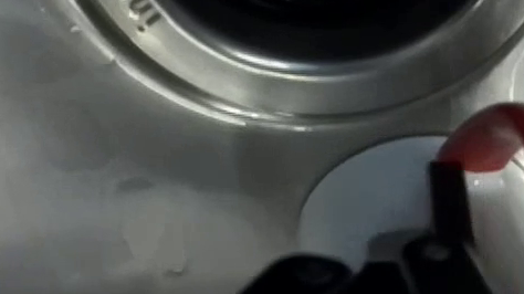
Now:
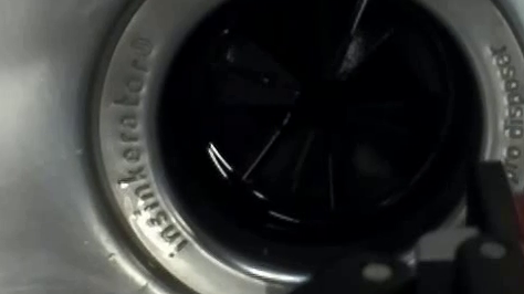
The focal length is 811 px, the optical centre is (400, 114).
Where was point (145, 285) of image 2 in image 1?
[112, 61]
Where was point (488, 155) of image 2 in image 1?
out of view
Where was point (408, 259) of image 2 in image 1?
[410, 53]
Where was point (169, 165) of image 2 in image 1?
out of view
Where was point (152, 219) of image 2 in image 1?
out of view
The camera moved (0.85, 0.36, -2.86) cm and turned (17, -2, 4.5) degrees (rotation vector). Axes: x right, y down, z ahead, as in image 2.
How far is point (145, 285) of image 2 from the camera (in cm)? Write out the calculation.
Match in image 1: (112, 61)
Lens distortion: small
With the camera's turn undone = (112, 61) rotated by (-17, 2, -4.5) degrees = (142, 327)
Shift in y = 327 - 285 = 42 px
Pixels from centre = 327 - 114 = 213 px
Depth = (focal length * move down - pixels from centre * move ahead) / shift = (811 * 0.36 - 213 * (-2.86)) / 42 = (291.96 - (-609.18)) / 42 = 901.14 / 42 = 21.5 cm
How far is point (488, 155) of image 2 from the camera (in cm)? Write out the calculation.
Match in image 1: out of view, so can't triangulate
Estimated depth: about 21.7 cm
